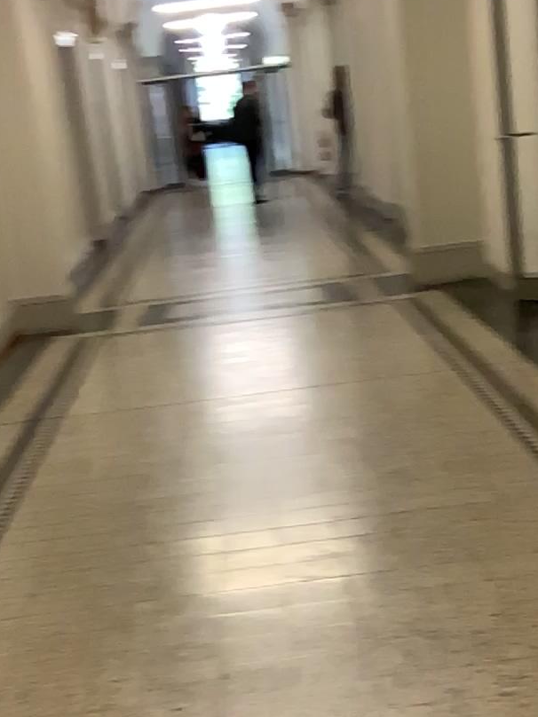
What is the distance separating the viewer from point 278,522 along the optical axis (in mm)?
4907

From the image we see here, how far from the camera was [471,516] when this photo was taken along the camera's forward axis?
15.6 feet

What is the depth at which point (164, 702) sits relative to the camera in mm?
3547

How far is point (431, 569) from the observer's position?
430cm
